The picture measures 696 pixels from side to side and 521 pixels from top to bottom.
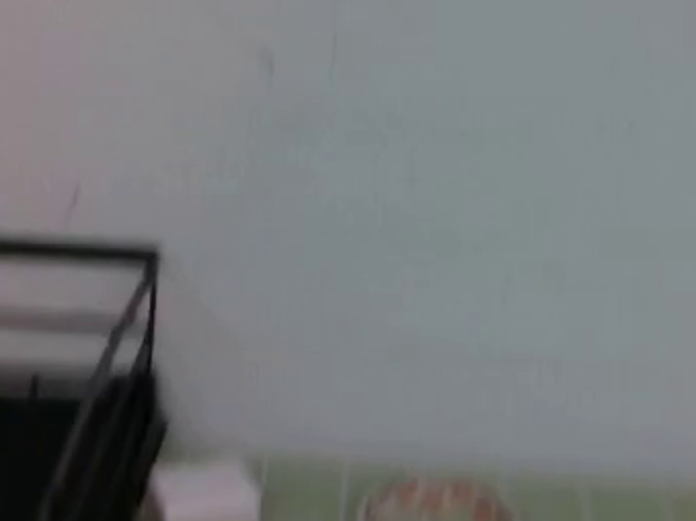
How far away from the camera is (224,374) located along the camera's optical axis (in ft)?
2.529

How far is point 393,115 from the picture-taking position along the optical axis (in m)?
0.700

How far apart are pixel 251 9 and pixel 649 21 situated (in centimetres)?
21.8

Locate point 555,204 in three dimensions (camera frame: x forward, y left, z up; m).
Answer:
(0.714, -0.120, 0.033)

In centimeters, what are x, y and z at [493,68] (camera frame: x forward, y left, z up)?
(68.5, -8.1, 10.7)

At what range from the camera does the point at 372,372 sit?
76.4 cm

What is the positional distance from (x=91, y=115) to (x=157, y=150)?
0.040 metres

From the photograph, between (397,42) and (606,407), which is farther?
(606,407)

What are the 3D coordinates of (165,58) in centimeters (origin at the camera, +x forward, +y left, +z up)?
(69.8, 10.0, 11.2)

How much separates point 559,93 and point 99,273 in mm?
296

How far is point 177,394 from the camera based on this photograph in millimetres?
778

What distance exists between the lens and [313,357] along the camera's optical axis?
0.763m

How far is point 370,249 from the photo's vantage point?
73.2 centimetres

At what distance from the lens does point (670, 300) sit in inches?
28.87

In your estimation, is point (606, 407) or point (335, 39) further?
point (606, 407)

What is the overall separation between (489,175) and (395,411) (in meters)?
0.165

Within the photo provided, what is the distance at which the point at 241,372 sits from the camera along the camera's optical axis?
0.770 metres

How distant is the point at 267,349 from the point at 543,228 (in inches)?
7.17

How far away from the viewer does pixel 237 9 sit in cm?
68.4

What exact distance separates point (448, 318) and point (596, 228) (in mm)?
104
